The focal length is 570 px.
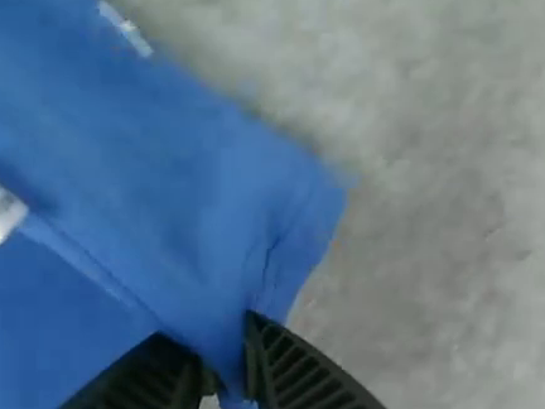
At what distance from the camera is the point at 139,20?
0.608ft

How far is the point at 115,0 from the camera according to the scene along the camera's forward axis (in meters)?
0.182

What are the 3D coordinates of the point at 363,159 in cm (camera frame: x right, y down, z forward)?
(3.5, -1.7, 21.7)

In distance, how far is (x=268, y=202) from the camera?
183 mm

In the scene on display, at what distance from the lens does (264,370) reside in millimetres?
108

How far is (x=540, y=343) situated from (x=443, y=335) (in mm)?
53

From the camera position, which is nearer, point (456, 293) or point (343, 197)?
point (343, 197)

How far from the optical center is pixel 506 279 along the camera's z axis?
0.804ft

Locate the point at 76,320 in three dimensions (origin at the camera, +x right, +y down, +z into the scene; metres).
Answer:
(-0.062, 0.036, 0.178)

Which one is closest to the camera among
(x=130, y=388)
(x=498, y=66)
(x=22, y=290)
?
(x=130, y=388)

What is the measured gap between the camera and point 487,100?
230 mm

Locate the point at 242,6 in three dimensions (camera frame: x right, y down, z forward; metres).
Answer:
(-0.010, -0.067, 0.196)

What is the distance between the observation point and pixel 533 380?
0.845 feet

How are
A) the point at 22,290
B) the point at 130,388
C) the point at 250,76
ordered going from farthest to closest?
the point at 250,76 > the point at 22,290 > the point at 130,388

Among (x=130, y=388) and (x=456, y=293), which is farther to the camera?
(x=456, y=293)

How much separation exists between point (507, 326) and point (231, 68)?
163mm

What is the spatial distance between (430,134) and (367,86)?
0.033 m

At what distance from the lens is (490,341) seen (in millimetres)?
247

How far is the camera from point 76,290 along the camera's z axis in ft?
0.580

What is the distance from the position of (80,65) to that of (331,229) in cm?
9.7

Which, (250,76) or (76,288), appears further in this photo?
(250,76)

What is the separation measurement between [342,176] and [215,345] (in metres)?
0.106
